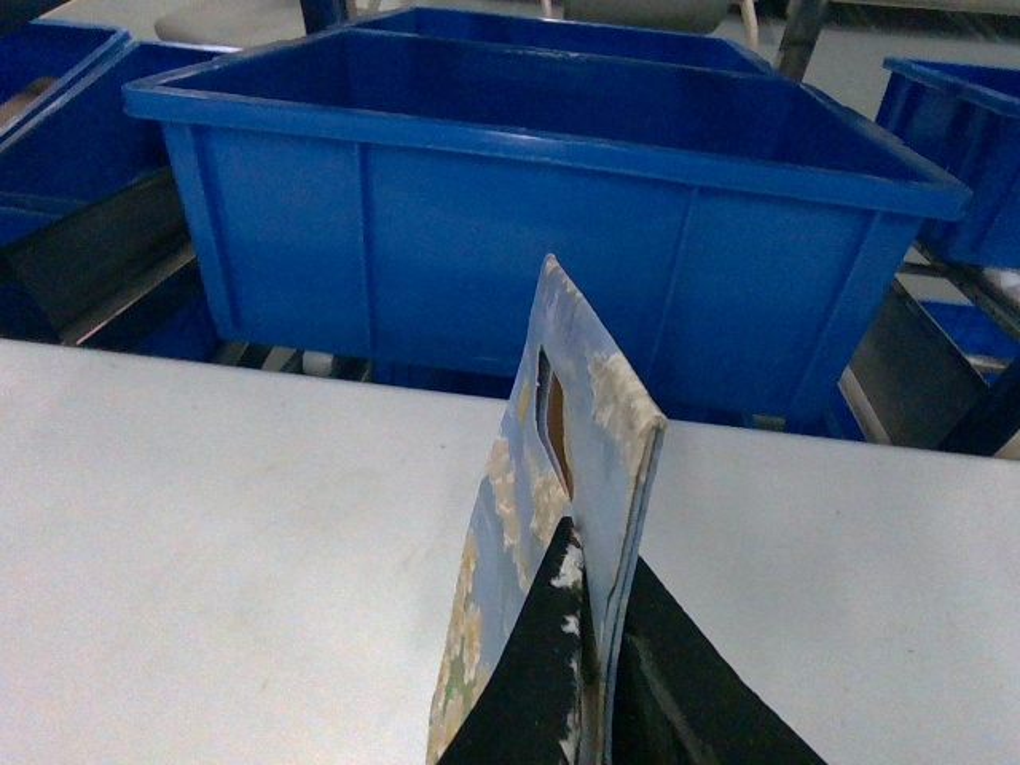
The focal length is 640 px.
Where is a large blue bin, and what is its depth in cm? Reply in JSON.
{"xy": [380, 200], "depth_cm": 37.7}
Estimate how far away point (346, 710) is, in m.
0.25
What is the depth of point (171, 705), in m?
0.25
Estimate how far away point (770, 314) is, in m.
0.40
